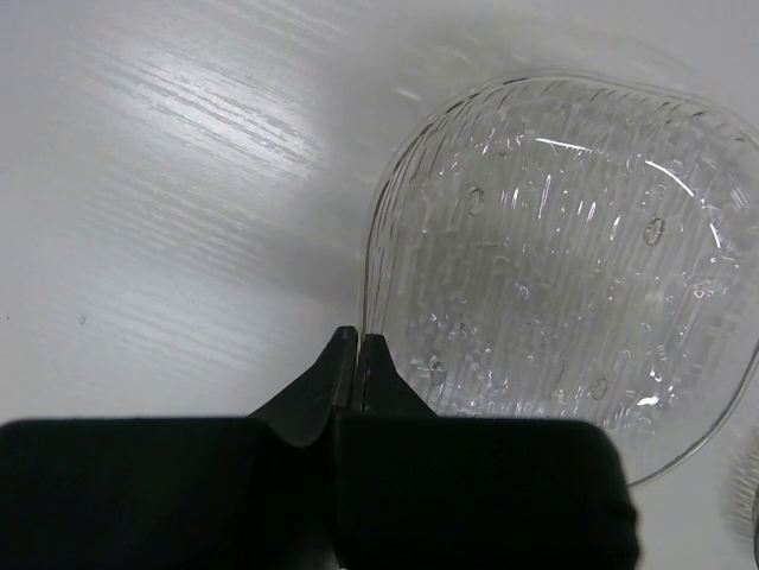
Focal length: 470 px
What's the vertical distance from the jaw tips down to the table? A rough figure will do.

2 cm

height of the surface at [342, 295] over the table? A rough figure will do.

0 cm

